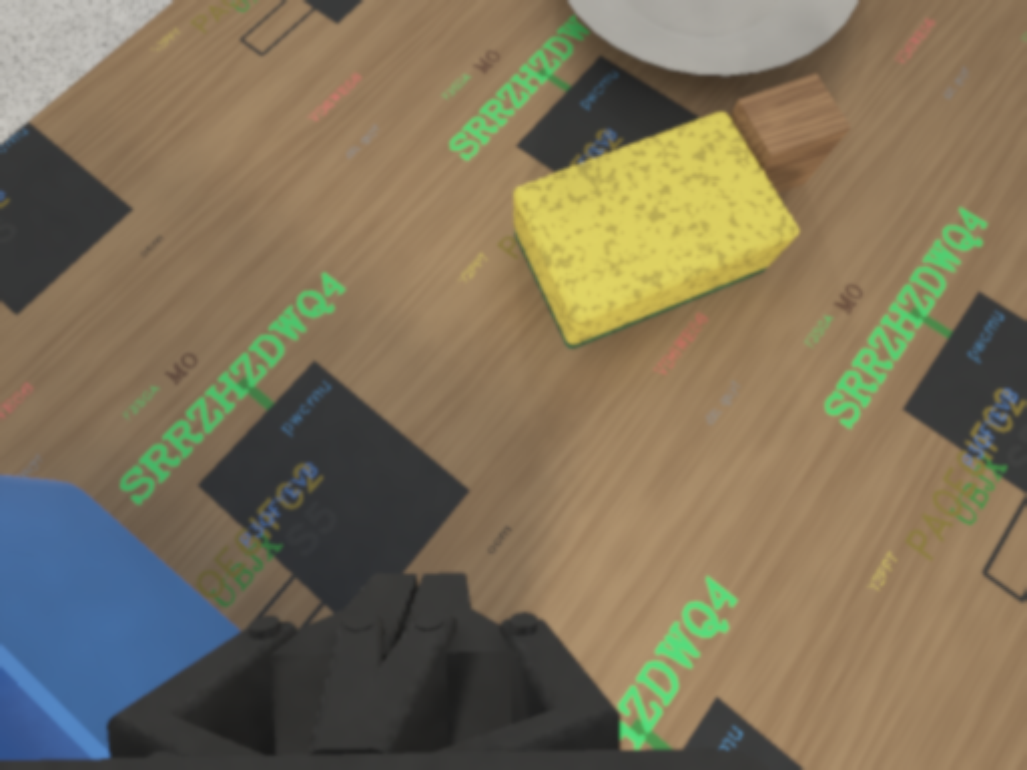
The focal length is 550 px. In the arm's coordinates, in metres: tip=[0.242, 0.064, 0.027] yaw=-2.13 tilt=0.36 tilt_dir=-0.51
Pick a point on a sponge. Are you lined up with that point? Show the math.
Sponge: at (648, 227)
Where the gripper would land: (469, 573)
Offset right in the image ≈ 0.074 m
Offset up in the image ≈ 0.131 m
Image right, in the arm's axes = (cos(yaw), sin(yaw)) = (cos(-2.13), sin(-2.13)) = (-0.531, -0.848)
Image up, in the arm's axes = (-sin(yaw), cos(yaw)) = (0.848, -0.531)
Move = offset right × image right + offset up × image up = 0.074 × (-0.531, -0.848) + 0.131 × (0.848, -0.531) = (0.072, -0.132) m
Goal = tip + move = (0.242, 0.064) + (0.072, -0.132) = (0.314, -0.068) m
Length of the move = √(0.072² + (-0.132)²) = 0.150 m
Lined up (within 0.02 m)? 0.150 ≥ 0.02, so no
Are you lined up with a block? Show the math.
Block: at (791, 129)
Where the gripper would land: (469, 573)
Offset right in the image ≈ 0.135 m
Offset up in the image ≈ 0.173 m
Image right, in the arm's axes = (cos(yaw), sin(yaw)) = (cos(-2.13), sin(-2.13)) = (-0.531, -0.848)
Image up, in the arm's axes = (-sin(yaw), cos(yaw)) = (0.848, -0.531)
Move = offset right × image right + offset up × image up = 0.135 × (-0.531, -0.848) + 0.173 × (0.848, -0.531) = (0.075, -0.206) m
Goal = tip + move = (0.242, 0.064) + (0.075, -0.206) = (0.317, -0.142) m
Length of the move = √(0.075² + (-0.206)²) = 0.219 m
Lined up (within 0.02 m)? 0.219 ≥ 0.02, so no
